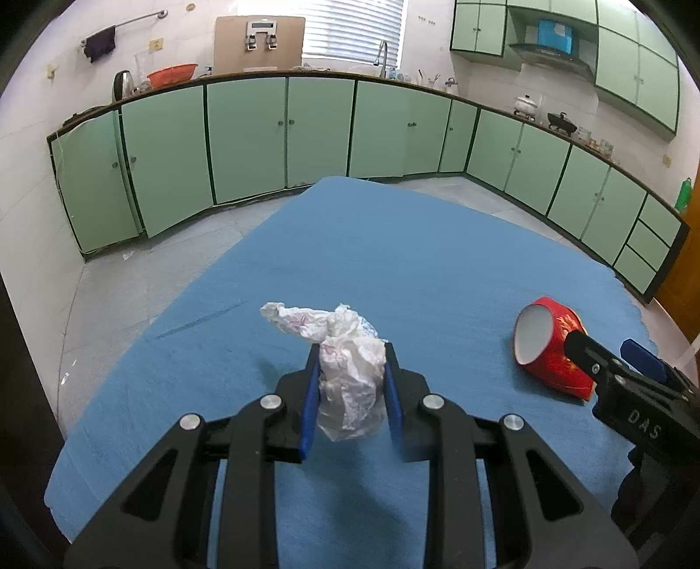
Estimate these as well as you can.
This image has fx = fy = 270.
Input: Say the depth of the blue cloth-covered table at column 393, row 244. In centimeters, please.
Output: around 29.9 centimeters
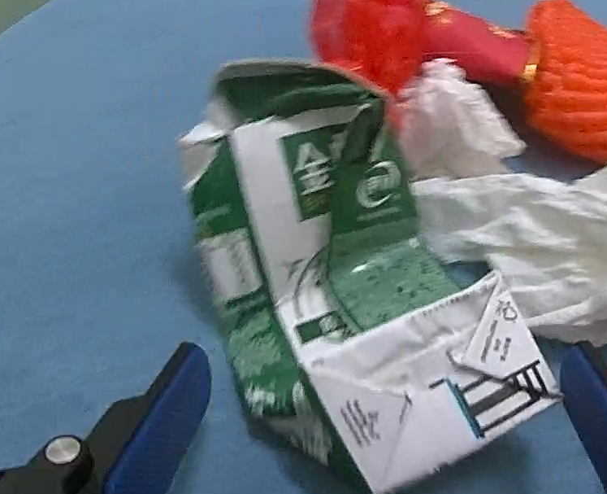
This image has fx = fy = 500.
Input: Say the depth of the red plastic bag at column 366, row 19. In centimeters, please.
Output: around 15.1 centimeters
